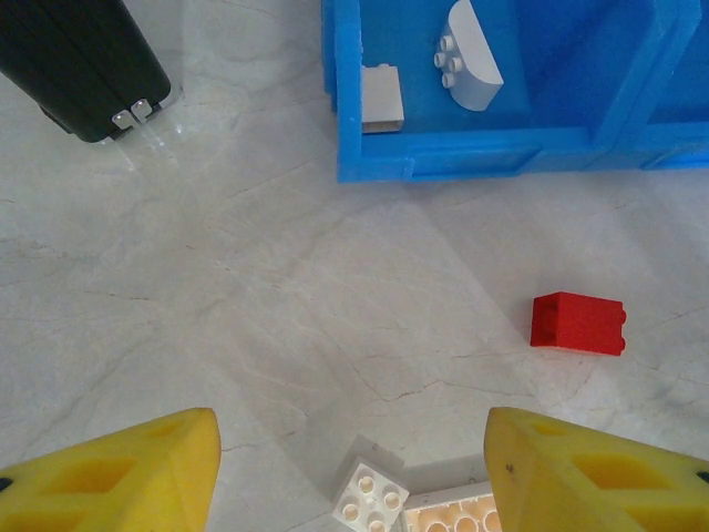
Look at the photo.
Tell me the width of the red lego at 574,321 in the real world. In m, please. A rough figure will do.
Around 0.03 meters, I'd say.
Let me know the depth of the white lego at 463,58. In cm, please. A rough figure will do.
It's roughly 27 centimeters from the lens.
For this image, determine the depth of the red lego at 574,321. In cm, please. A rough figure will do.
That's 25 centimeters.
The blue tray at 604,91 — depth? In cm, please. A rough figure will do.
Estimated at 23 centimeters.
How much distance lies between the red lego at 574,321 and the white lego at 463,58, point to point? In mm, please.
The distance is about 172 millimeters.
